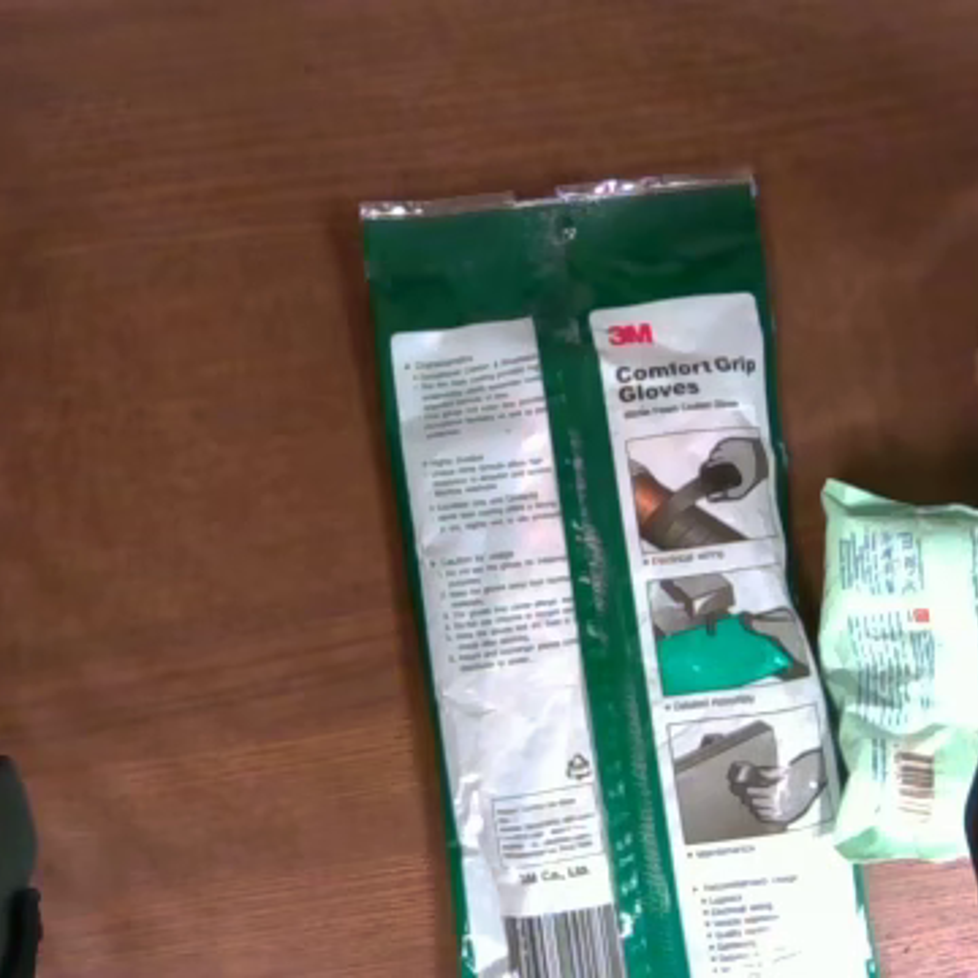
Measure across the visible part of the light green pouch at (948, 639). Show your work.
Physical size ~ 11.3 cm
Endpoints: (942, 860), (953, 507)
Size in pixels = sqrt((953 - 942)**2 + (860 - 507)**2) = 353 px
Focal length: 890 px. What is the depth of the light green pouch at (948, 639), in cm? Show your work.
Distance from the camera = focal length * physical size / size in pixels = 890 * 11.3 / 353 = 28.5 cm
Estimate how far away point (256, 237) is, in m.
0.319
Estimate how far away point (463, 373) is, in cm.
30.3
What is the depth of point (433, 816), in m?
0.299
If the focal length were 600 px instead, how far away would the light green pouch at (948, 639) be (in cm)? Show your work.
Distance from the camera = focal length * physical size / size in pixels = 600 * 11.3 / 353 = 19.2 cm
